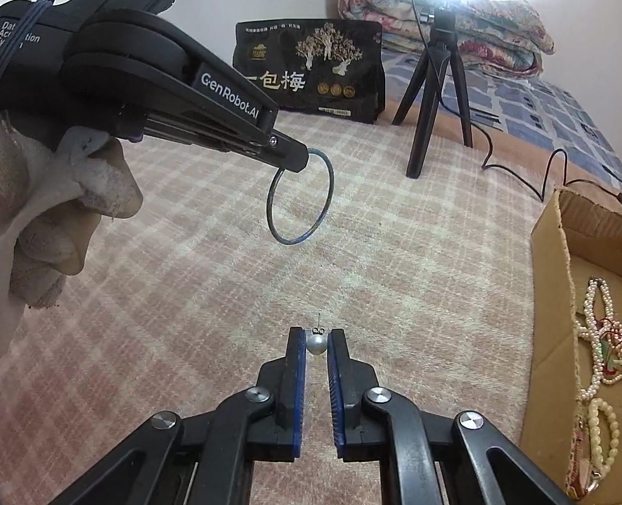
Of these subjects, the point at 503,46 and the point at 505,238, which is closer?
the point at 505,238

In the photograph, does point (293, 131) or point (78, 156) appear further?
point (293, 131)

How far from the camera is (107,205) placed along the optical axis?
0.293 ft

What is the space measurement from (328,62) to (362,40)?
5.9cm

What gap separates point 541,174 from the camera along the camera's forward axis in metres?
0.323

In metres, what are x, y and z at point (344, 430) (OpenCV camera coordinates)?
(0.008, 0.045, 0.067)

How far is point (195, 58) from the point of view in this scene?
69 mm

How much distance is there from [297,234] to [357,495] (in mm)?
200

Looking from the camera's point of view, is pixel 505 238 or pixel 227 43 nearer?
pixel 505 238

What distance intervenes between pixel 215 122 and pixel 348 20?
349 millimetres

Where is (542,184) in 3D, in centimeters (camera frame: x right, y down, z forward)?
(30.7, -9.2, 30.9)

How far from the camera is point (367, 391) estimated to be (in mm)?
78

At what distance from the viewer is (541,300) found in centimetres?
18.2

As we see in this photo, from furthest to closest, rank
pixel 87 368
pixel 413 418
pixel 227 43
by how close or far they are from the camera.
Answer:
pixel 227 43 → pixel 87 368 → pixel 413 418

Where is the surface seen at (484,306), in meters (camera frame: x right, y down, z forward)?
(0.131, 0.040, 0.200)

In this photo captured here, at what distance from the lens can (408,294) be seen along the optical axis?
0.698 ft

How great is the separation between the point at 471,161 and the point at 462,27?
770mm

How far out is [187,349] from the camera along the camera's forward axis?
188mm

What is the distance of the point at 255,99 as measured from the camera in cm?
9.7

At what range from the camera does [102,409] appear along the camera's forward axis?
0.154m

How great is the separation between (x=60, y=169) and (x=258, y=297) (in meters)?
0.160

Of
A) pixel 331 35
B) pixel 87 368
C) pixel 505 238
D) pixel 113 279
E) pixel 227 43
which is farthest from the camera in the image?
pixel 227 43

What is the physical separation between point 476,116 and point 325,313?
1.697ft
